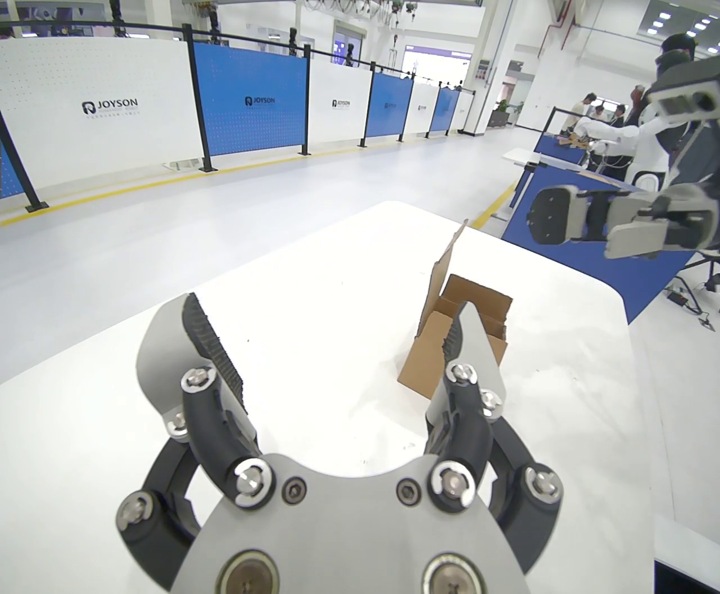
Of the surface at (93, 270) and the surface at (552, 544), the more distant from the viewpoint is the surface at (93, 270).
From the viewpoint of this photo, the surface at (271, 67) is 2.5 metres away.
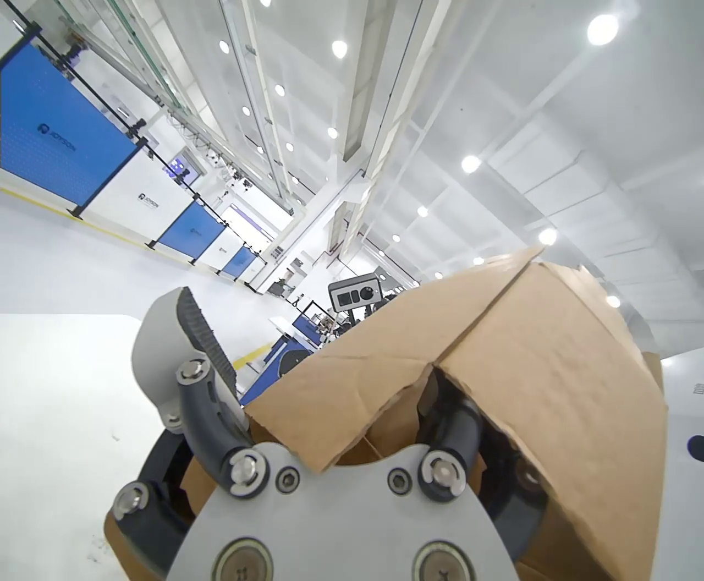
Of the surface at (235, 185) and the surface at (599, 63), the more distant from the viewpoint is the surface at (235, 185).
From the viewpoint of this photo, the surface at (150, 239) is 3.9 metres away.
